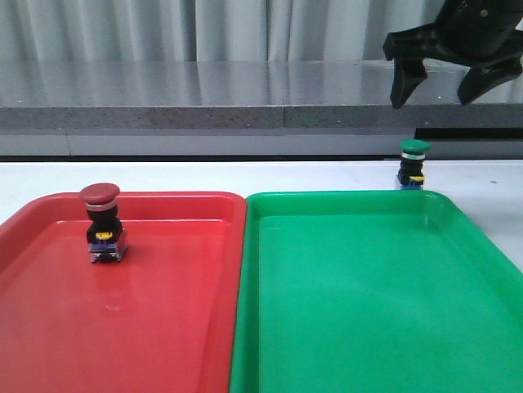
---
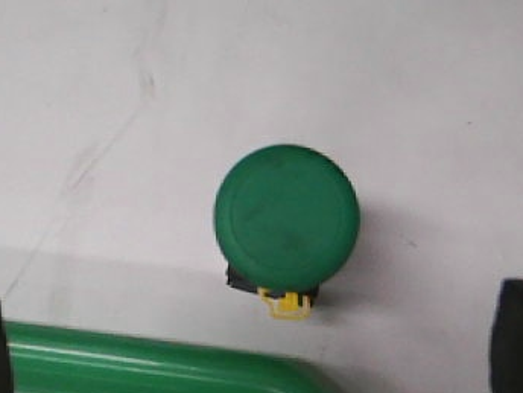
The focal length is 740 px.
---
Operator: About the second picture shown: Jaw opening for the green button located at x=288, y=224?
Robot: approximately 1.4 inches
